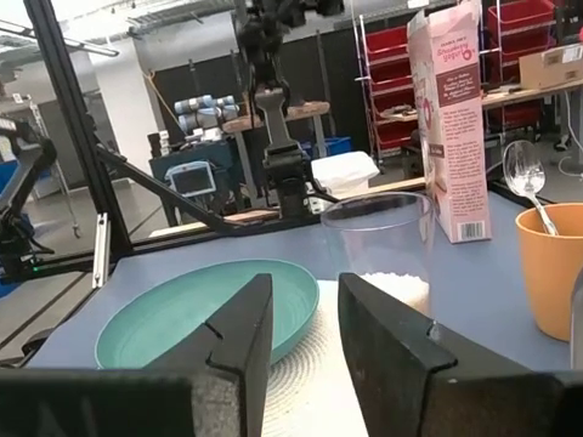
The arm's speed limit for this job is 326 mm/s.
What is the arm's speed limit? 326 mm/s
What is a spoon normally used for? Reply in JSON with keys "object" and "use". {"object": "spoon", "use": "eating, stirring or scooping food"}
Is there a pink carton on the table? Yes, a pink carton stands on the table.
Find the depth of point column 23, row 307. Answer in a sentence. I'd say 287 cm.
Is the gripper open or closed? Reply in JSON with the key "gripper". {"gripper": "open"}
